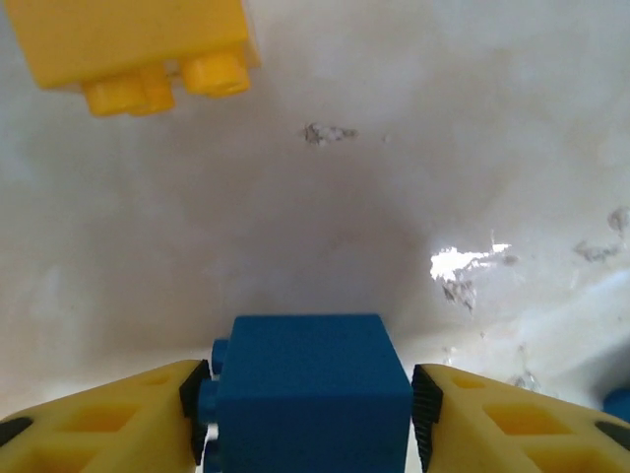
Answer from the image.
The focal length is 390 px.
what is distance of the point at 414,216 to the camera Its depth is about 97mm.
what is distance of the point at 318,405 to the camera Its depth is about 74mm.
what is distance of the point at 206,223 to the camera Its depth is about 95mm.
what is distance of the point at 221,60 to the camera Its depth is about 59mm.
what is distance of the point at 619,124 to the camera Its depth is about 93mm.
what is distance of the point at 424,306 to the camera Its depth is about 105mm.
